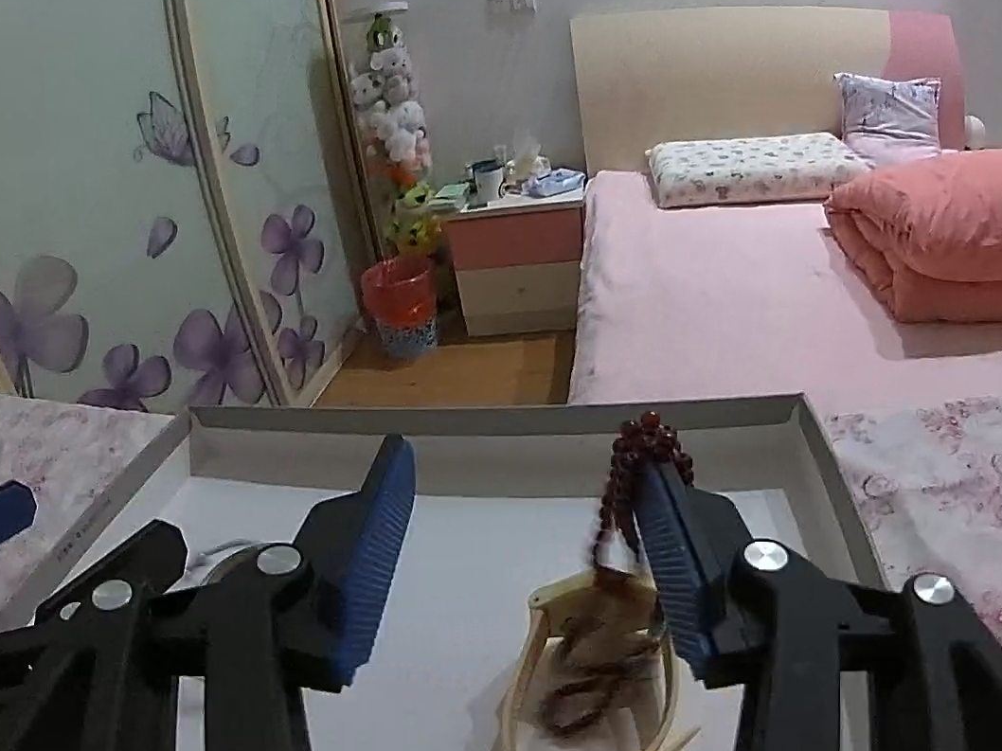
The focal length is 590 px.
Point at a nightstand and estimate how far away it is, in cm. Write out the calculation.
Location: (515, 250)
Opposite edges: (513, 196), (527, 331)
Apparent size = √((527 − 513)² + (331 − 196)²) = 136 px
Physical size ≈ 45.5 cm
Distance from the camera = focal length × physical size ÷ apparent size = 590 × 45.5 ÷ 136 = 197.4 cm
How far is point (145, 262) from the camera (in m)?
1.124
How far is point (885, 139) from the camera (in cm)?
161.5
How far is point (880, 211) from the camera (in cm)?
96.3
